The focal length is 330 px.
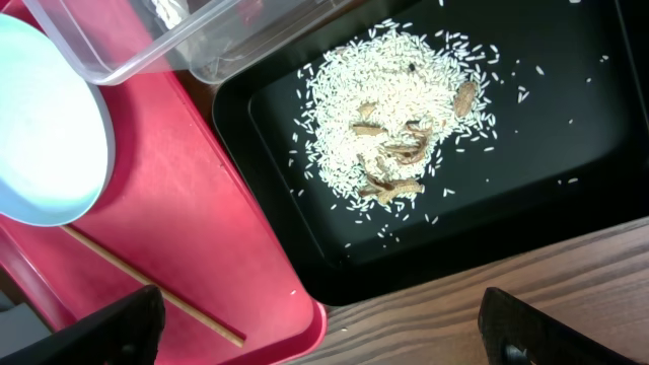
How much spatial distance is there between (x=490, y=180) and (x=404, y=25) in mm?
127

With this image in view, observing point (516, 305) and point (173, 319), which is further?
point (173, 319)

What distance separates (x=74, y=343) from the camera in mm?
62

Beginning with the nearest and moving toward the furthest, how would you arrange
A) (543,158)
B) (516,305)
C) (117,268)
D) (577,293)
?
(516,305) < (543,158) < (577,293) < (117,268)

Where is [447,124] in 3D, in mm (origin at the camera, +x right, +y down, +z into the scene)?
(90, -41, 232)

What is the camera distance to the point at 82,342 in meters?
0.06

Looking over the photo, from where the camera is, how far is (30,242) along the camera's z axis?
348 mm

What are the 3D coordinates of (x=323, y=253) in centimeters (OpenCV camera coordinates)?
(0.2, 6.3, 28.6)

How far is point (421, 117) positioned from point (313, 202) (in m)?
0.11

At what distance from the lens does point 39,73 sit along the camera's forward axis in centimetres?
28.0

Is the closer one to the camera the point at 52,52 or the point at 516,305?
the point at 516,305

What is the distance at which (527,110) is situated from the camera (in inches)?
8.76

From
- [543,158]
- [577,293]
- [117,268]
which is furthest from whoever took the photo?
[117,268]

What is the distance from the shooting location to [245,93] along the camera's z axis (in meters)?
0.25

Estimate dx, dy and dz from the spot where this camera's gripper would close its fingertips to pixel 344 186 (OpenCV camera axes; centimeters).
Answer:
(1.9, -3.1, 16.8)

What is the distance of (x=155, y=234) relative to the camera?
313 mm

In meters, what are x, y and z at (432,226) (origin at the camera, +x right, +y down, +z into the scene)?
(0.088, 0.035, 0.260)

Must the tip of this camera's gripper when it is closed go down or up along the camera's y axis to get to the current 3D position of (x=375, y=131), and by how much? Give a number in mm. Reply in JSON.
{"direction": "up", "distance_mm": 72}

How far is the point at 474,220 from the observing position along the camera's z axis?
0.827 ft

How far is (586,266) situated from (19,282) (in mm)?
545

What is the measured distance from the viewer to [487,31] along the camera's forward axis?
21.3 centimetres

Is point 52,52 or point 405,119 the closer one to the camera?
point 405,119

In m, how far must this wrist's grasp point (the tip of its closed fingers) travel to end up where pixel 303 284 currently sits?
0.17

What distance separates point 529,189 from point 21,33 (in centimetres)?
41.3

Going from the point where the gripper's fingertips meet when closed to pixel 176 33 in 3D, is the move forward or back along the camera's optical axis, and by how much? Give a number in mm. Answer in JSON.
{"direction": "forward", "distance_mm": 57}

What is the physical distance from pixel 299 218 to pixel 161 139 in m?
0.14

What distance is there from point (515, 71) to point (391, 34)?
86 mm
